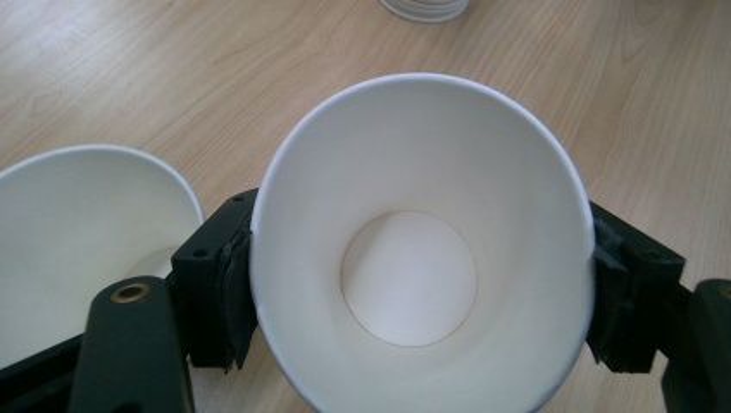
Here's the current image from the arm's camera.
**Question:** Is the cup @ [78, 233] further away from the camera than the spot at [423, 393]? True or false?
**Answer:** true

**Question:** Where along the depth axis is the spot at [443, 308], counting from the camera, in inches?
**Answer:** about 4.9 in

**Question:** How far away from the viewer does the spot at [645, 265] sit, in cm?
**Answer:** about 6.6 cm

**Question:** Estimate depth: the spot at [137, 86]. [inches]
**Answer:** about 8.7 in

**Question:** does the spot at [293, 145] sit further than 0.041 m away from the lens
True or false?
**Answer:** true

